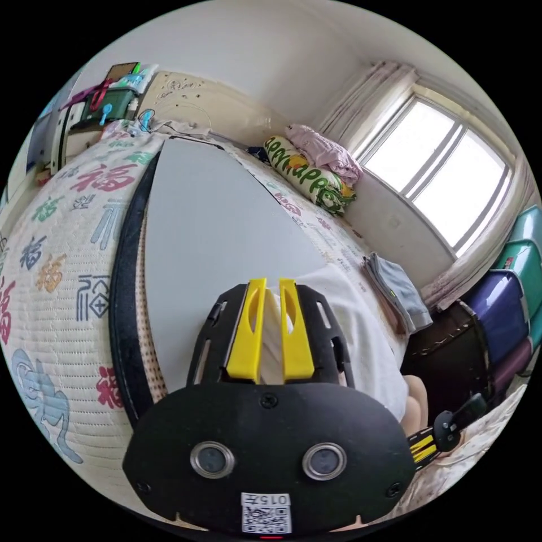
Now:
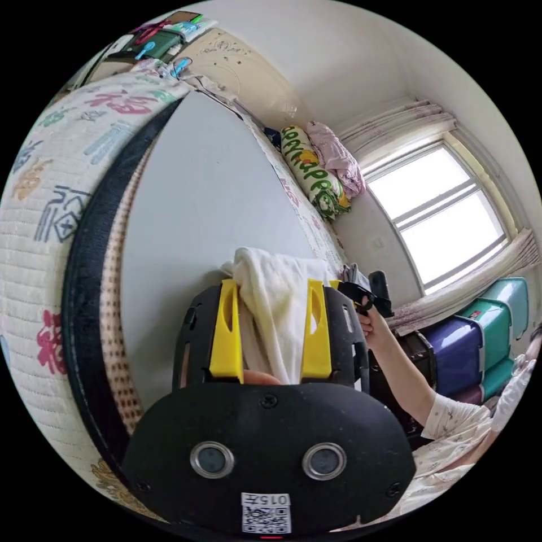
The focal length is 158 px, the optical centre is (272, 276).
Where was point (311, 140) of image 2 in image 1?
[295, 143]
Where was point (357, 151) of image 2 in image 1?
[341, 137]
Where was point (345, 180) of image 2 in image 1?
[340, 171]
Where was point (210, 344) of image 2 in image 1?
moved
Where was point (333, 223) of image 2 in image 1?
[345, 216]
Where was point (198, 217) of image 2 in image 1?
[200, 266]
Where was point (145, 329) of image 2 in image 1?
[175, 366]
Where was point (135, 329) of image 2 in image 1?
[167, 368]
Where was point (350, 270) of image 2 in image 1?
[371, 260]
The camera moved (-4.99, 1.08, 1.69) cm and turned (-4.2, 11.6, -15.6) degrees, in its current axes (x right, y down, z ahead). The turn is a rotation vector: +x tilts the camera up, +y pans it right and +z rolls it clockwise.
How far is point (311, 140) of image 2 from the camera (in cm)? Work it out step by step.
Same point in image 1: (295, 143)
Lens distortion: too large to triangulate
Estimated depth ≈ 117.2 cm
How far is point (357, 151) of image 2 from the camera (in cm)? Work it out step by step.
Same point in image 1: (341, 137)
Lens distortion: too large to triangulate
Estimated depth ≈ 132.4 cm
